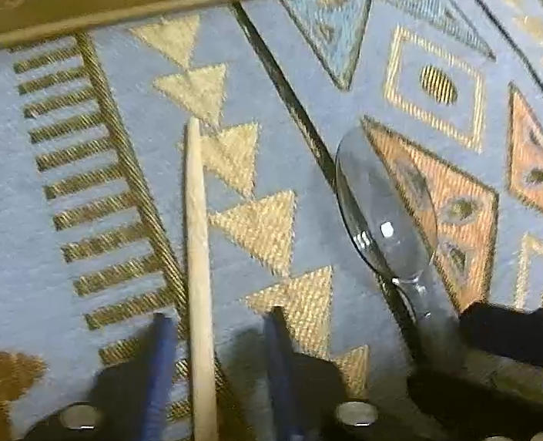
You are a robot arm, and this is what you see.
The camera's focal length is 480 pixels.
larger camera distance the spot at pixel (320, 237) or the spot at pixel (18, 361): the spot at pixel (320, 237)
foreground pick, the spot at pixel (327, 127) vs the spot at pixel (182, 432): the spot at pixel (182, 432)
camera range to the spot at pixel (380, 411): 8 cm
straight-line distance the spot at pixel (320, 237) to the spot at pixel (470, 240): 6 cm
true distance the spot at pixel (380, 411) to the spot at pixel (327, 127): 11 cm
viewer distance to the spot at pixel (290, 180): 15 cm
